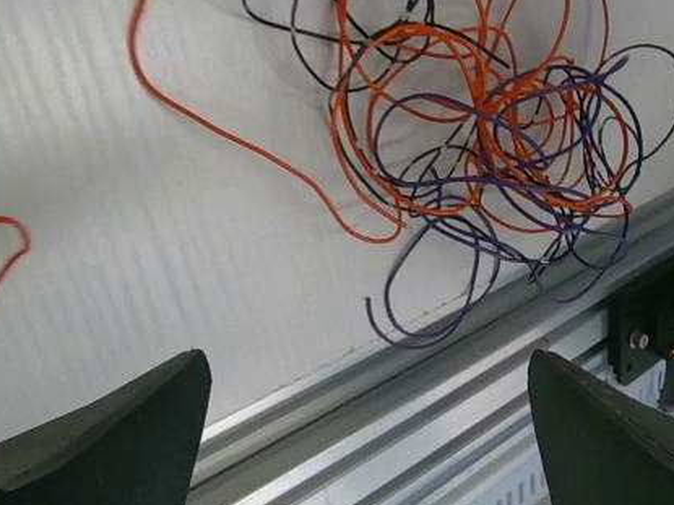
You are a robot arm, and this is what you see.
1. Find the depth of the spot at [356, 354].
28.9 cm
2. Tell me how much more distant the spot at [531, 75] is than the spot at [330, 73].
4.8 cm
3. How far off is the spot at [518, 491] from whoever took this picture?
38.4 cm
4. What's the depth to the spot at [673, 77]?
38.8 cm
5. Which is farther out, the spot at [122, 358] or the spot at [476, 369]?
The spot at [476, 369]
